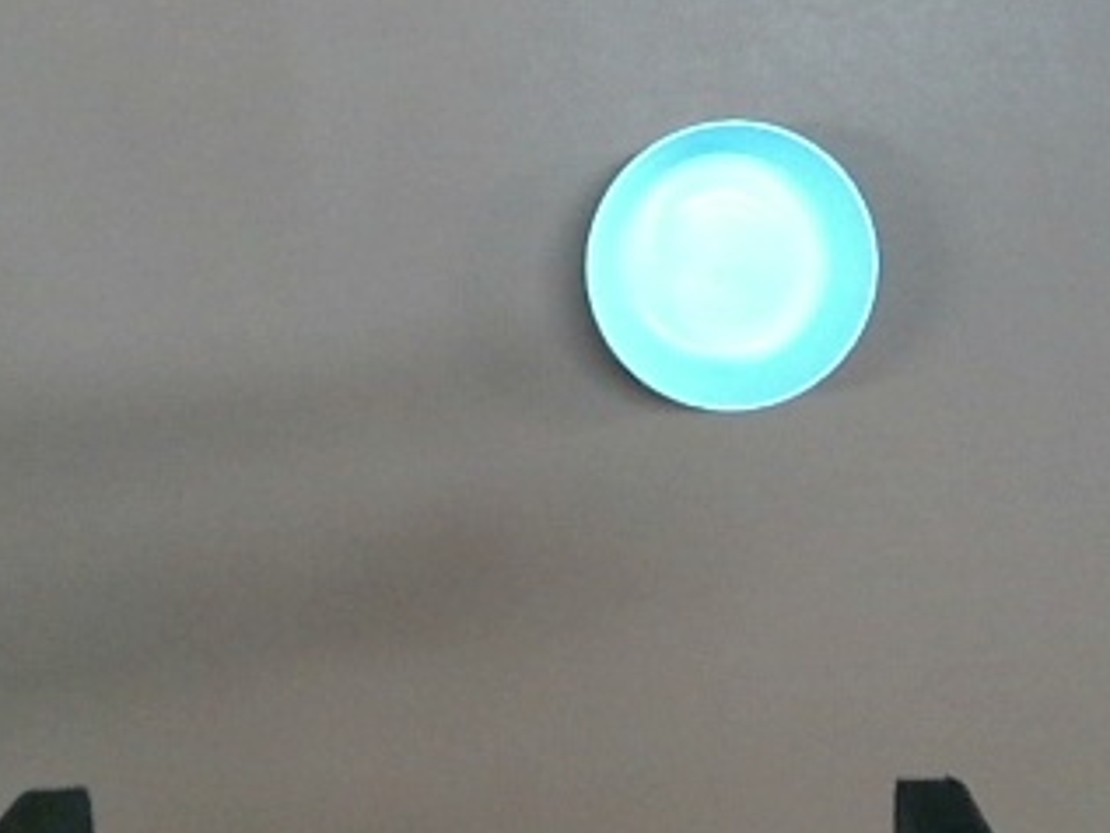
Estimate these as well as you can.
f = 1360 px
**Question:** What is the distance between the camera and the blue bowl seen at x=730, y=246?
**Answer:** The depth is 58.3 cm.

**Question:** Please work out how wide the blue bowl seen at x=730, y=246 is.
**Answer:** Best guess: 12.1 cm.

